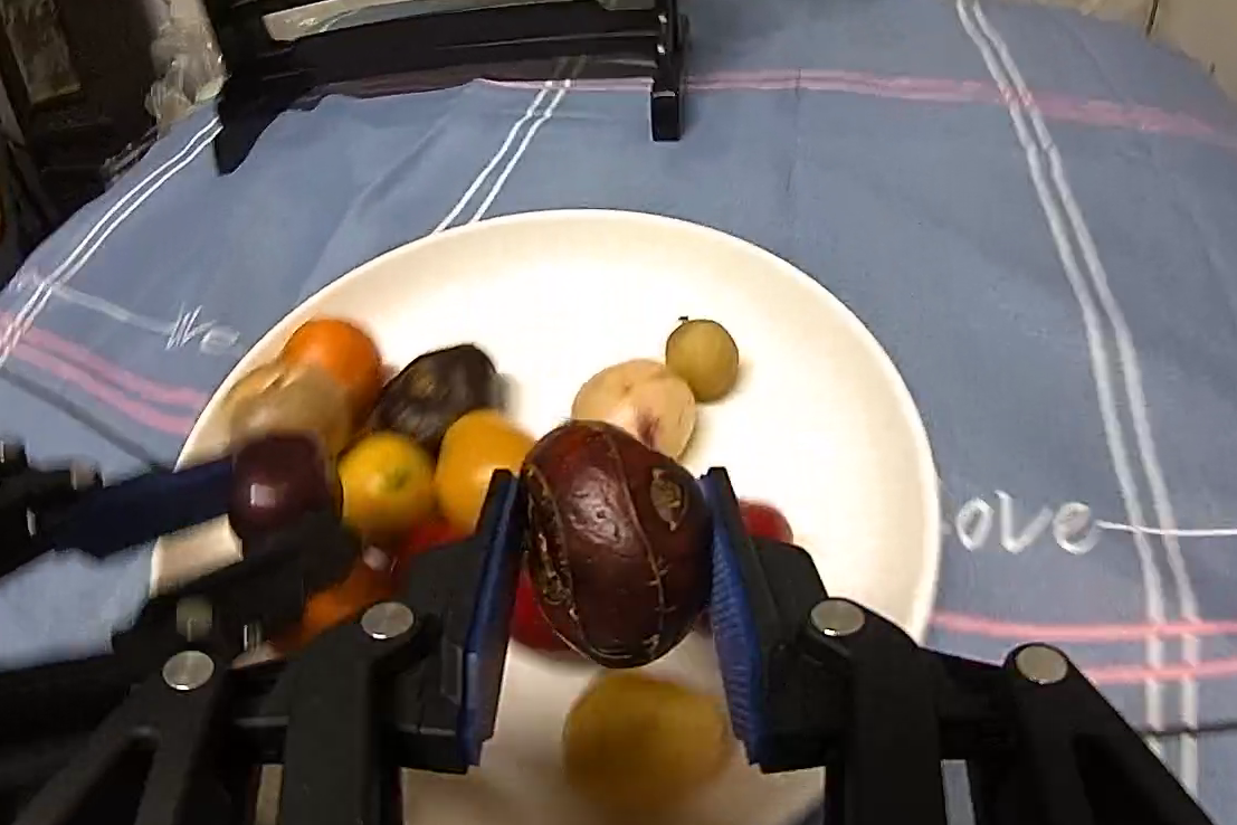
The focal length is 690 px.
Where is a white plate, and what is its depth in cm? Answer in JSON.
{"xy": [819, 432], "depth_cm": 21.8}
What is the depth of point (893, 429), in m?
0.195
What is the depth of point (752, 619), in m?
0.080
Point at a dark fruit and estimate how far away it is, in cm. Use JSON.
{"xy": [285, 482], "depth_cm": 13.3}
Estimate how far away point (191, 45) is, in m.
1.261
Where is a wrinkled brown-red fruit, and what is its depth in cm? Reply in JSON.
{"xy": [620, 522], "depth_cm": 9.8}
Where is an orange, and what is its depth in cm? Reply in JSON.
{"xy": [334, 345], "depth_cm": 22.9}
